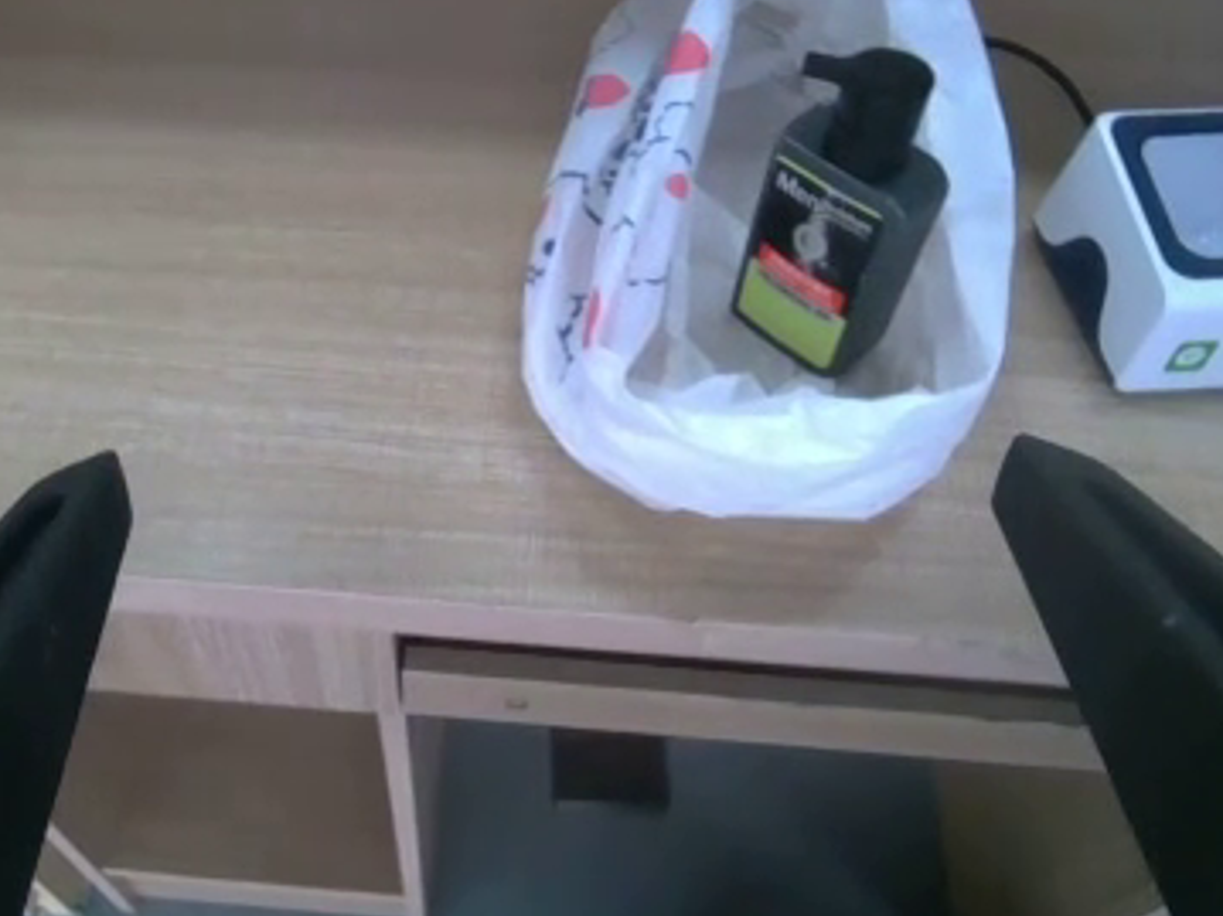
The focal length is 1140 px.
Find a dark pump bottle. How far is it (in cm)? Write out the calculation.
Position in the image: (849, 202)
Endpoints: (797, 354), (901, 51)
Span in the image = √((901 − 797)² + (354 − 51)²) = 320 px
Physical span ≈ 12.5 cm
Depth = focal length × physical span / span in the image = 1140 × 12.5 / 320 = 44.5 cm
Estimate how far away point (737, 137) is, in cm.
53.9
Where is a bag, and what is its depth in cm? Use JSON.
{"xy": [683, 410], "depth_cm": 38.0}
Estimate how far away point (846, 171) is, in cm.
40.6
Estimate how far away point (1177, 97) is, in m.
0.594
